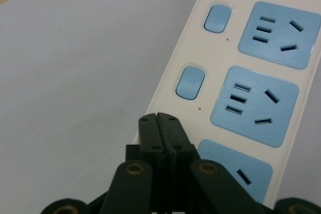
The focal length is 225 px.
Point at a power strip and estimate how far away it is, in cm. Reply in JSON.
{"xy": [250, 96], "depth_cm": 11.1}
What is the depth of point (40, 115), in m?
0.16
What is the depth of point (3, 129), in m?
0.16
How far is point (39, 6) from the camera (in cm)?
18.7
